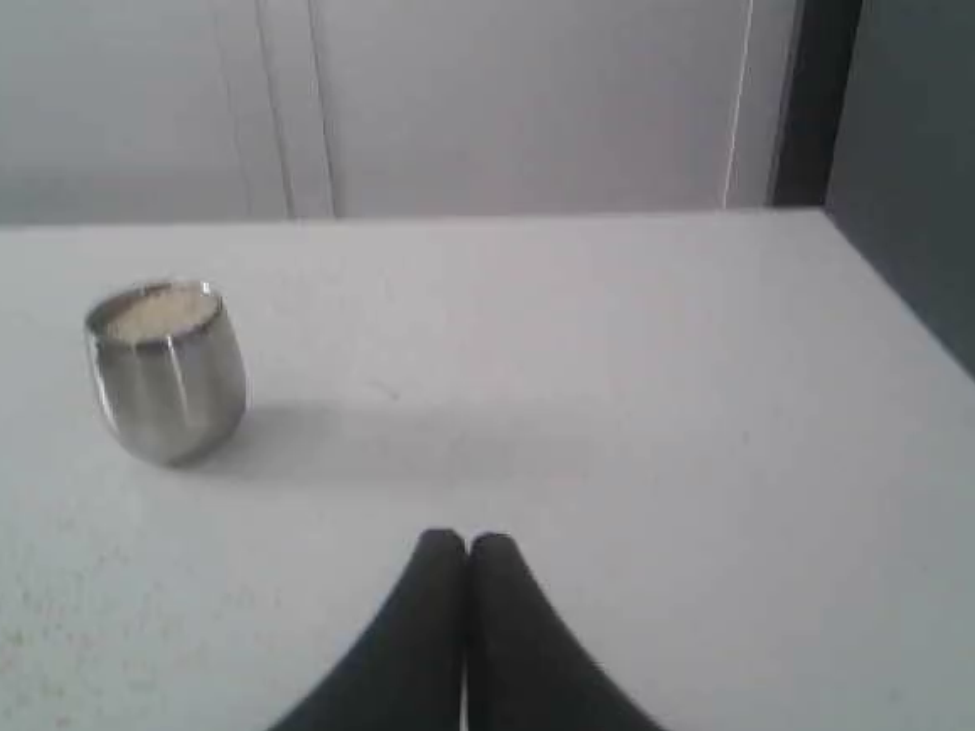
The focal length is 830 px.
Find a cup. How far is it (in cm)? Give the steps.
Location: (169, 373)
Endpoints: (97, 392), (240, 353)
Size in pixels = sqrt((240 - 97)^2 + (392 - 353)^2) = 148 px
Real size: about 7.3 cm
Depth = focal length * real size / size in pixels = 830 * 7.3 / 148 = 40.9 cm
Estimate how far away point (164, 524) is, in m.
0.402
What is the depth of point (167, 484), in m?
0.427
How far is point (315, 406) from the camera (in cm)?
48.5
